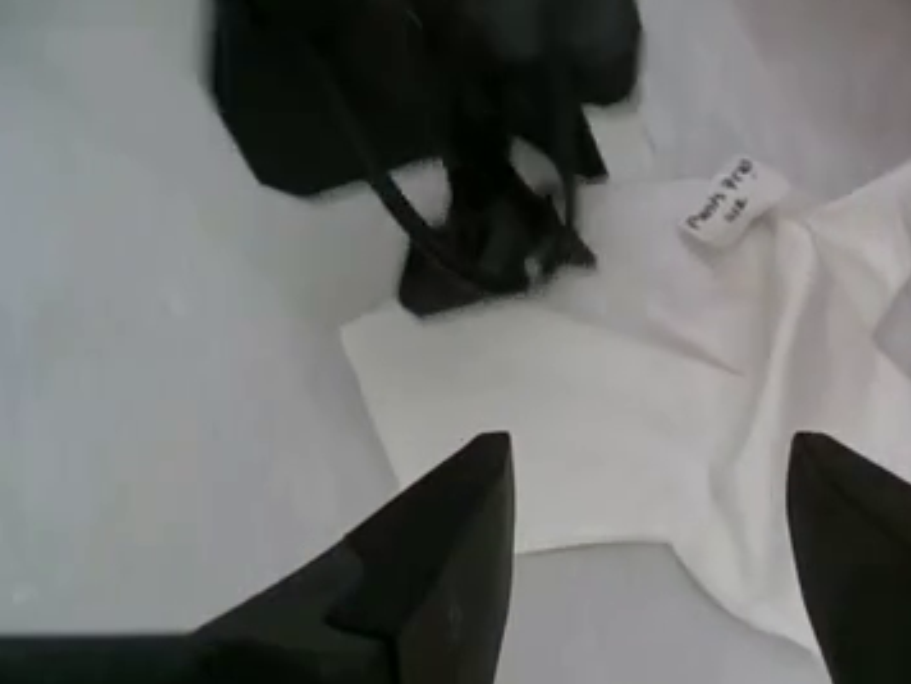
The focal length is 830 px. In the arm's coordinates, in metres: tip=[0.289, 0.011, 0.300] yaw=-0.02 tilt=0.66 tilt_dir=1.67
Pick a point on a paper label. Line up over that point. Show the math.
Paper label: at (720, 203)
Where the gripper would land: (651, 549)
Offset right in the image ≈ 0.038 m
Offset up in the image ≈ 0.177 m
Image right, in the arm's axes = (cos(yaw), sin(yaw)) = (cos(-0.02), sin(-0.02)) = (1.000, -0.020)
Image up, in the arm's axes = (-sin(yaw), cos(yaw)) = (0.020, 1.000)
Move = offset right * image right + offset up * image up = 0.038 * (1.000, -0.020) + 0.177 * (0.020, 1.000) = (0.042, 0.176) m
New position = tip + move = (0.289, 0.011) + (0.042, 0.176) = (0.331, 0.187) m
Distance to move = sqrt(0.042^2 + 0.176^2) = 0.181 m
Lined up before the move (within 0.02 m)? 0.181 >= 0.02, so no
